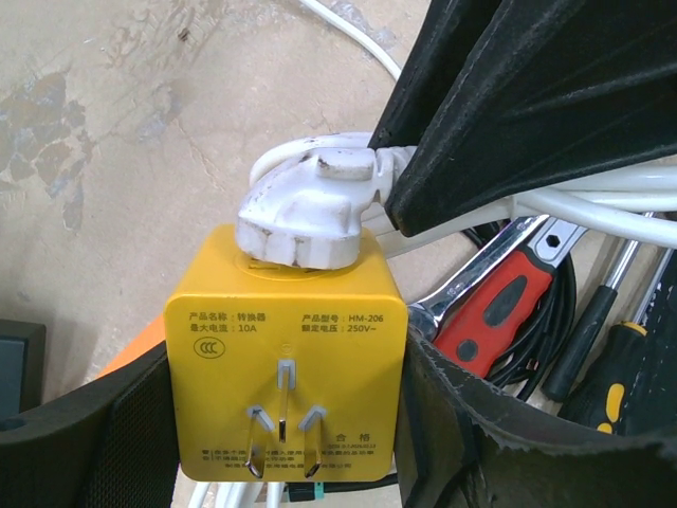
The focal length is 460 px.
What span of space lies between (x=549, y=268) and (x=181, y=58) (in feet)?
0.950

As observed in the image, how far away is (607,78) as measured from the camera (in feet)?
0.324

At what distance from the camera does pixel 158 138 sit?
0.311m

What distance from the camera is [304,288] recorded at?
0.363ft

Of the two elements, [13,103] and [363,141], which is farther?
[13,103]

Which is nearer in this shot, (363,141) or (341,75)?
(363,141)

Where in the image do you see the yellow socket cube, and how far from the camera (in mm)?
(285, 318), 109 mm

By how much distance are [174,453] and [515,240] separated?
0.247 meters

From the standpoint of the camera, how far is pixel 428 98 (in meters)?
0.117

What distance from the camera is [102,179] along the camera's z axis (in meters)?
0.303

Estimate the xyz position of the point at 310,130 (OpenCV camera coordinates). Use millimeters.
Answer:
(-20, -86, 320)

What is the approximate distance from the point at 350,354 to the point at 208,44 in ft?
0.957

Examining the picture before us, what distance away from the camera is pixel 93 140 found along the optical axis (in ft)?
1.008

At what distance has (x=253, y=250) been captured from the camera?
117mm

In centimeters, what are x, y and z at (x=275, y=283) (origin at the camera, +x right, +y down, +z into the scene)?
(-1.6, 0.7, 11.3)

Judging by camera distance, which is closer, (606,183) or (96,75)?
(606,183)

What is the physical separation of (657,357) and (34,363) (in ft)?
1.272

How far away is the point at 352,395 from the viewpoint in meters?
0.117

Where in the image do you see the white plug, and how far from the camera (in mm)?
[305,217], 113 mm
